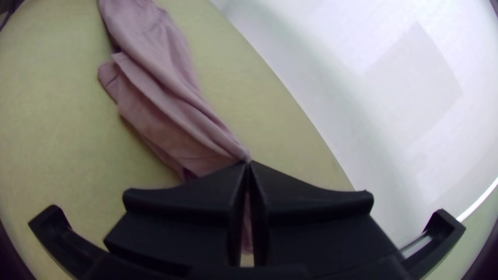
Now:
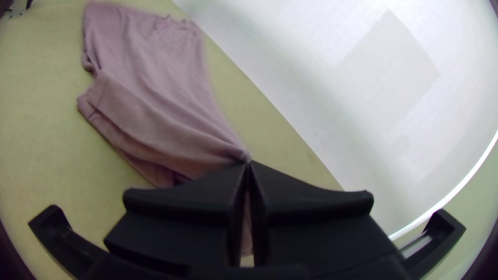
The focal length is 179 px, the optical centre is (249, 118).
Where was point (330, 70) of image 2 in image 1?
[358, 78]
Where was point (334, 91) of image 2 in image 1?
[361, 100]
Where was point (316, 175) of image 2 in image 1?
[337, 183]
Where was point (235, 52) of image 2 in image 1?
[265, 53]
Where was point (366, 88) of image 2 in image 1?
[392, 100]
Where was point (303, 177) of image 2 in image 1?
[324, 183]
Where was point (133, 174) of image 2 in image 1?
[159, 165]
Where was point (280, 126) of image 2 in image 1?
[306, 130]
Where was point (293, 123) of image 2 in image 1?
[318, 129]
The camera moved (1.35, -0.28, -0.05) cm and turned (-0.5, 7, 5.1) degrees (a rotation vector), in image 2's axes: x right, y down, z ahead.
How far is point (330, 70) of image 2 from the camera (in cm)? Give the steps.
In image 1: (358, 78)
Lens distortion: too large to triangulate
Depth ≈ 49.8 cm
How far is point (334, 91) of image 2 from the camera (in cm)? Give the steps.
In image 1: (361, 100)
Lens distortion: too large to triangulate
Depth ≈ 50.4 cm
